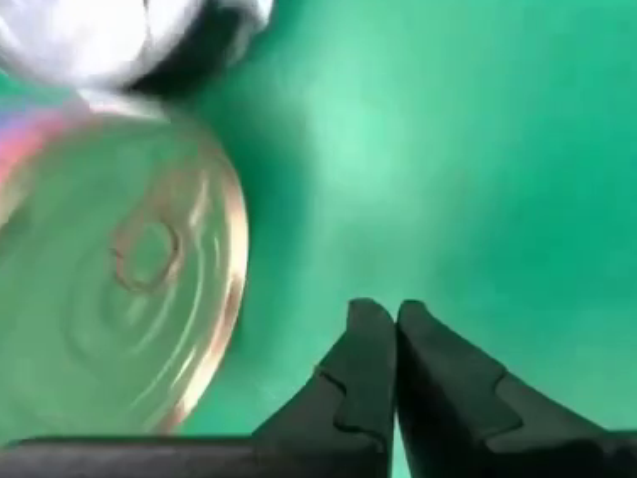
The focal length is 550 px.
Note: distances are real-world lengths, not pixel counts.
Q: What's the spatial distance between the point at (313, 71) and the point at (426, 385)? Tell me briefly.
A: That's roughly 9.7cm.
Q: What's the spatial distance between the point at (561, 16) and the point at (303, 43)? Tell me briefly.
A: That's roughly 6.4cm.
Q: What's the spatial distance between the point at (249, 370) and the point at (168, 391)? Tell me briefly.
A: That's roughly 3.0cm.
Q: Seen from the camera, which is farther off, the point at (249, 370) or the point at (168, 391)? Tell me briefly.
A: The point at (249, 370) is more distant.
